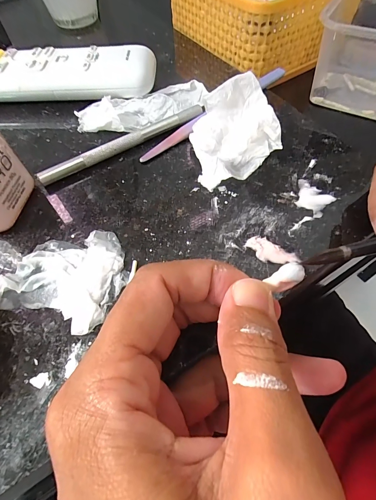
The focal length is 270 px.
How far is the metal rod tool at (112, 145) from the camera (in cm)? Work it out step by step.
Edge pixels: (38, 180), (202, 108)
True span across the view ~ 11.5 cm
Span in the image = sqrt((202 - 38)**2 + (180 - 108)**2) = 179 px
Depth = focal length * true span / span in the image = 270 * 11.5 / 179 = 17.3 cm
